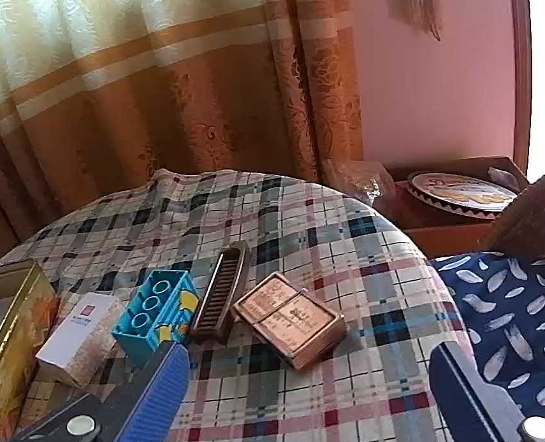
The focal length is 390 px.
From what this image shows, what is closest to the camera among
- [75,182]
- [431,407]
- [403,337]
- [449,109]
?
[431,407]

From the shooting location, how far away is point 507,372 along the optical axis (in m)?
0.237

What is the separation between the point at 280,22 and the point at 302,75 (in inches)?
3.97

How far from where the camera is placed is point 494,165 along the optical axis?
813 millimetres

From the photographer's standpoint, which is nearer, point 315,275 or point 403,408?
point 403,408

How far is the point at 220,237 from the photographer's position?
0.363 metres

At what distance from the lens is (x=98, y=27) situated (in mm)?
589

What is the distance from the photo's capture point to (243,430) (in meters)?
0.193

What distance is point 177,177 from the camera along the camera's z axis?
46.9 centimetres

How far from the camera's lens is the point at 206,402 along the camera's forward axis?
217 mm

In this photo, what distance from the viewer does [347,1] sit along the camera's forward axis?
64.0 cm

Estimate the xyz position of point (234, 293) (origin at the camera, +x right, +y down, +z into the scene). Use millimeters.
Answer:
(-28, 53, 280)

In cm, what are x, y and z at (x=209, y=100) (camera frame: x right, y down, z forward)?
(-11.9, -22.3, 69.9)

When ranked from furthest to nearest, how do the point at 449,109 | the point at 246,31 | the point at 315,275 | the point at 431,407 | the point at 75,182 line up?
the point at 449,109, the point at 75,182, the point at 246,31, the point at 315,275, the point at 431,407

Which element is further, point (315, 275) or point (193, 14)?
point (193, 14)

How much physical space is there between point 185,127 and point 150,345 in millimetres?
519

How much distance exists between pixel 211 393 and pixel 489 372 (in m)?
0.201

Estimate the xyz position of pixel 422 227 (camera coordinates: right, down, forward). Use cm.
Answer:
(27.5, 0.9, 68.5)

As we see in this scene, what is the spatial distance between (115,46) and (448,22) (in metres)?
0.686

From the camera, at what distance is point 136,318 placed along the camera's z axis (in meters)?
0.239

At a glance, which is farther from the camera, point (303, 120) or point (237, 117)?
point (237, 117)

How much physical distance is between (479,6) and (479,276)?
0.719 metres

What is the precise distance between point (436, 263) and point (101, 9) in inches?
26.59
